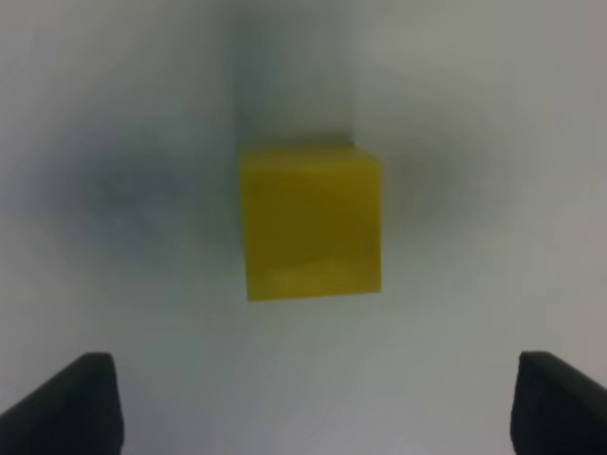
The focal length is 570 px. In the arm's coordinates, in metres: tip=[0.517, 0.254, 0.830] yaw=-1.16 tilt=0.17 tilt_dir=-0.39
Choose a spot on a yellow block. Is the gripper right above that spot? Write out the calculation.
Yellow block: pixel (310, 201)
Where the gripper would land: (298, 285)
Gap right in the image ≈ 0.003 m
Gap up in the image ≈ 0.025 m
Image right, in the arm's axes = (cos(yaw), sin(yaw)) = (cos(-1.16), sin(-1.16)) = (0.399, -0.917)
Image up, in the arm's axes = (-sin(yaw), cos(yaw)) = (0.917, 0.399)
Move = gap right × image right + gap up × image up = 0.003 × (0.399, -0.917) + 0.025 × (0.917, 0.399) = (0.024, 0.007) m
Goal = tip + move = (0.517, 0.254) + (0.024, 0.007) = (0.541, 0.261) m
Length of the move = √(0.024² + 0.007²) = 0.025 m
Lined up (within 0.02 m)? 0.025 ≥ 0.02, so no
